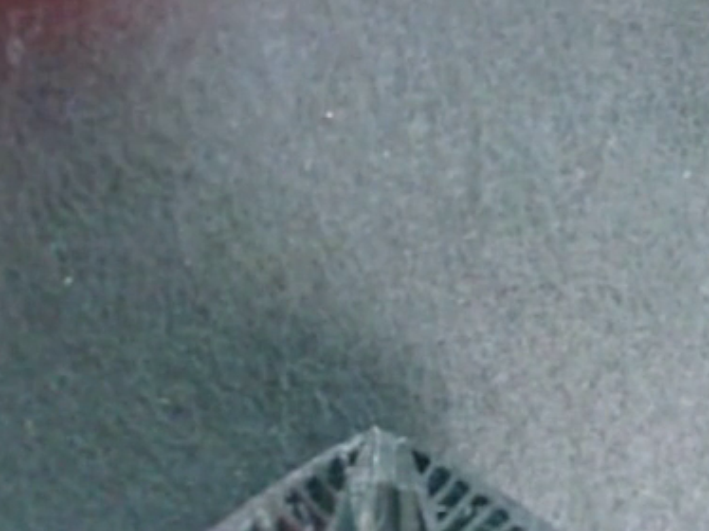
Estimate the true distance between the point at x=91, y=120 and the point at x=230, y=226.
0.028 m

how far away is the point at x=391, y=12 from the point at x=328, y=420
0.072 m

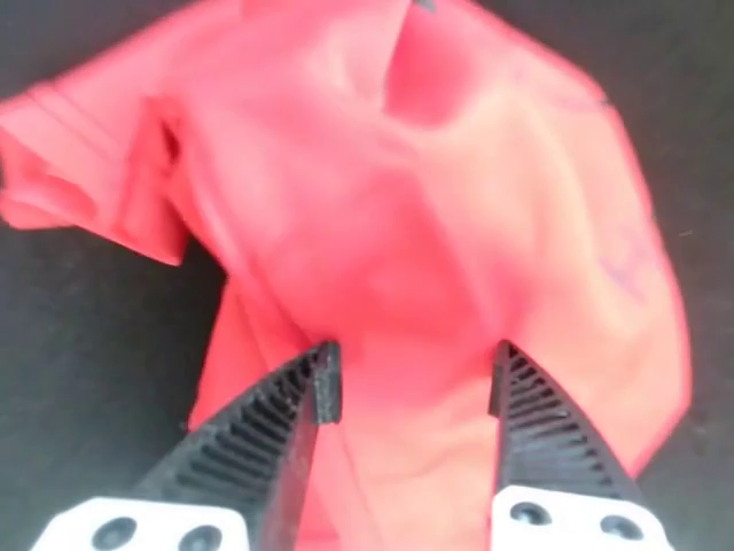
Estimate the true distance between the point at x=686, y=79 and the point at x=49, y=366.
0.256 m

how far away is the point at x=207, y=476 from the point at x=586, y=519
0.060 m

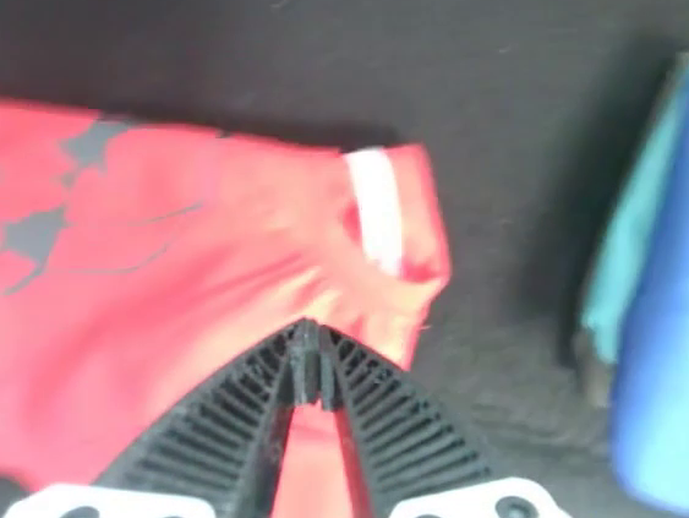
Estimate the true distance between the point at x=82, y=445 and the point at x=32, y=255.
0.079 m

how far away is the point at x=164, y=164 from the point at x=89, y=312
0.068 m

